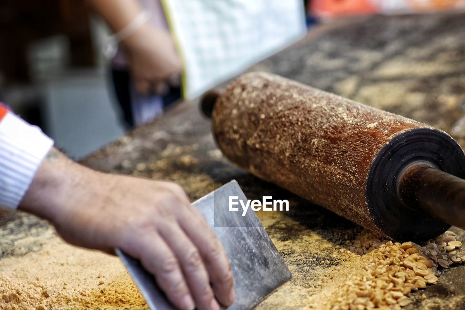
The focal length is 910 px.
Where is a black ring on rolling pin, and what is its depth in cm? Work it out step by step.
Location: (393, 174)
Edges: (386, 235), (434, 130)
Span in pixels = √((434 - 386)² + (235 - 130)²) = 115 px
Real span ≈ 10.2 cm
Distance = focal length × real span / span in pixels = 910 × 10.2 / 115 = 80.7 cm
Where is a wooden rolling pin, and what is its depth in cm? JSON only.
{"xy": [351, 158], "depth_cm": 81.1}
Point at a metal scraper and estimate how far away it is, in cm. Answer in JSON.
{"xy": [244, 270], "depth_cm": 75.6}
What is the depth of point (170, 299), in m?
0.692
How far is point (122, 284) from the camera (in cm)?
80.7
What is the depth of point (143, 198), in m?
0.681
